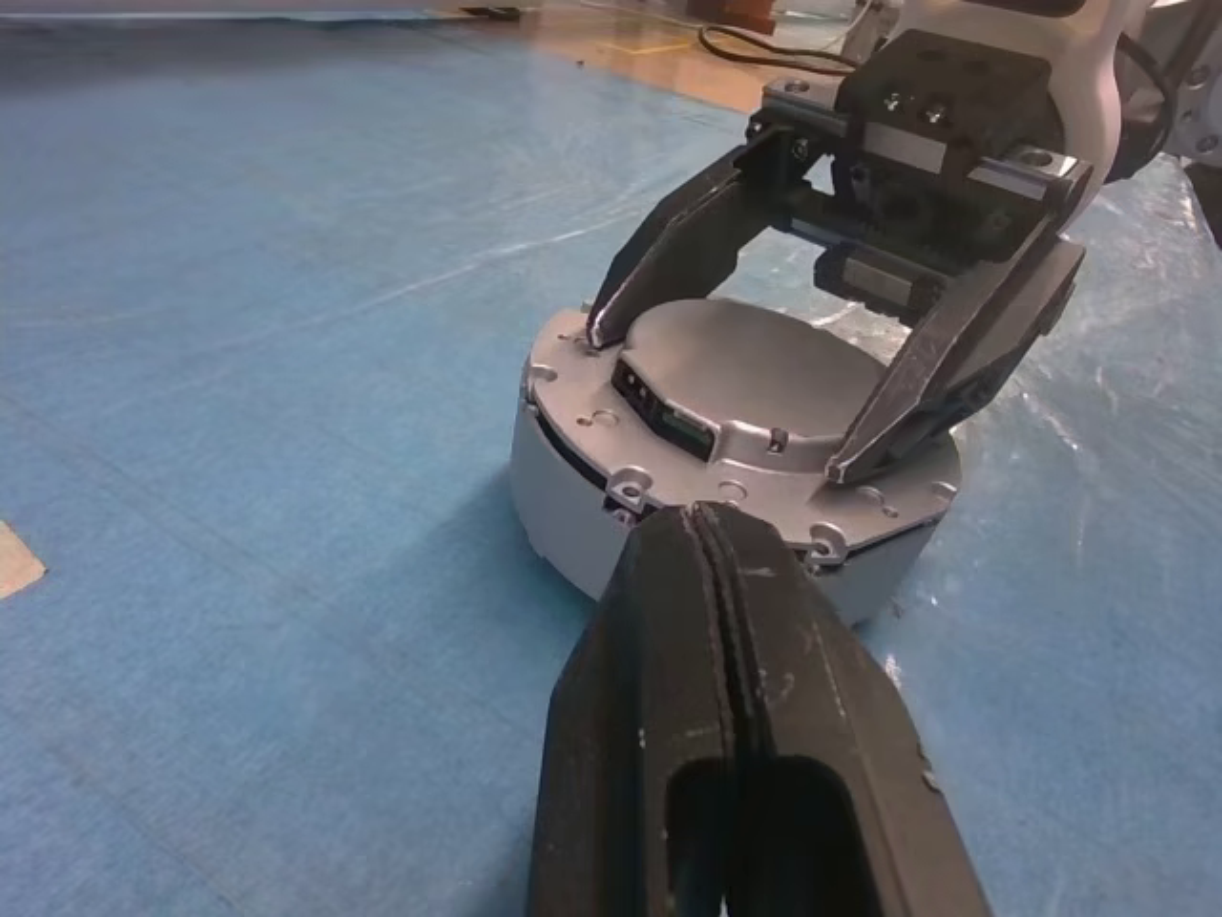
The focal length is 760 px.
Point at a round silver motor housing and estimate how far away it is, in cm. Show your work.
Position in the image: (728, 400)
Edge pixels: (514, 433), (958, 477)
Apparent size = sqrt((958 - 514)**2 + (477 - 433)**2) = 446 px
Actual size ~ 8.8 cm
Depth = focal length * actual size / apparent size = 760 * 8.8 / 446 = 15.0 cm
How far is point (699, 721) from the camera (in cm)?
6.1
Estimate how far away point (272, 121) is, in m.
0.388
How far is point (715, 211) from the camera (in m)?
0.176
